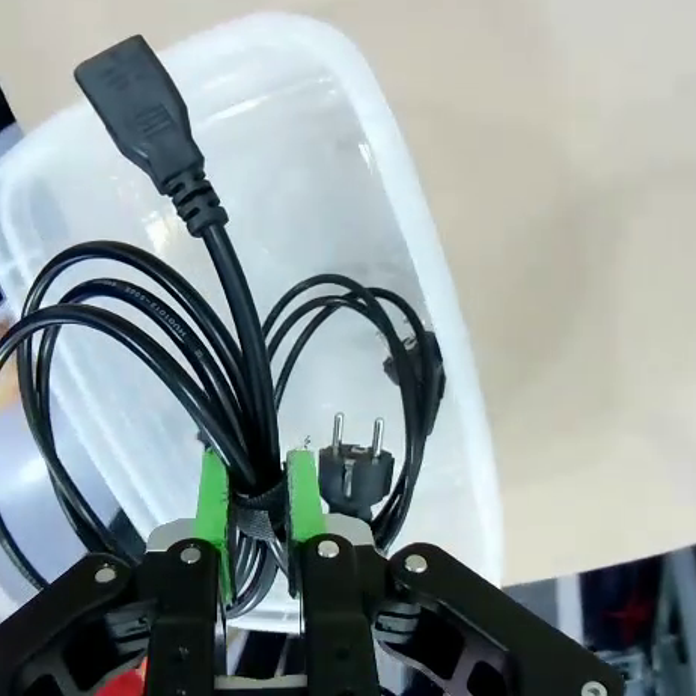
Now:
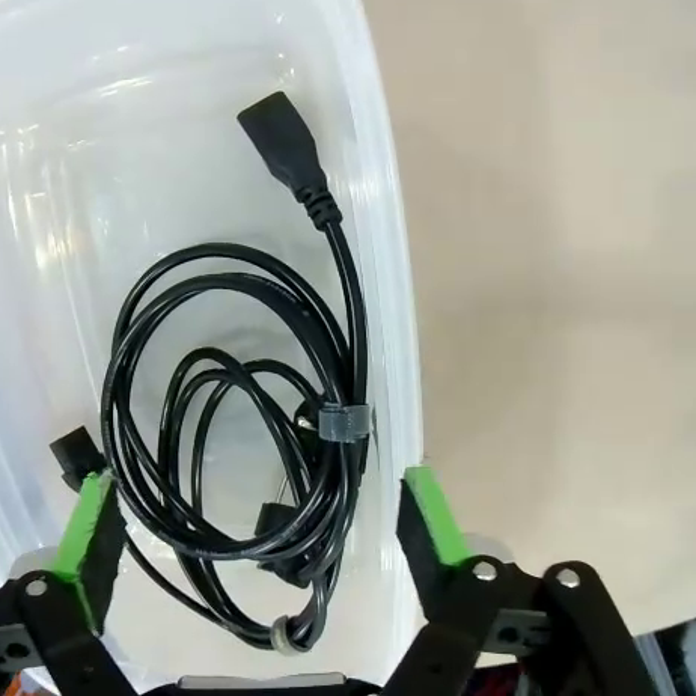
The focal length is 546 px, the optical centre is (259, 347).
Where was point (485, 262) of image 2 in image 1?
[528, 211]
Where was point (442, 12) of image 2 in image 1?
[447, 6]
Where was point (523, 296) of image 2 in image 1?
[566, 234]
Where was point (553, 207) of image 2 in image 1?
[578, 154]
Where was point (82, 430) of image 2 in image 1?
hidden
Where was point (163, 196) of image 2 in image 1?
[255, 203]
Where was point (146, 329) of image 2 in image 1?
moved
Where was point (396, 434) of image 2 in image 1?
[454, 368]
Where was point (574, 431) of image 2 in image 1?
[635, 345]
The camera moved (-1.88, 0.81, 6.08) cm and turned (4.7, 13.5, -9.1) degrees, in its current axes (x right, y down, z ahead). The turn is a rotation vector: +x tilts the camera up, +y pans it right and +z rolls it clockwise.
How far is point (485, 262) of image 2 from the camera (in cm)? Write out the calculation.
Match in image 1: (528, 211)
Lens distortion: too large to triangulate
Depth: about 24.9 cm
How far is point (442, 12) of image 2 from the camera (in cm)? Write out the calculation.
Match in image 1: (447, 6)
Lens distortion: too large to triangulate
Depth: about 20.9 cm
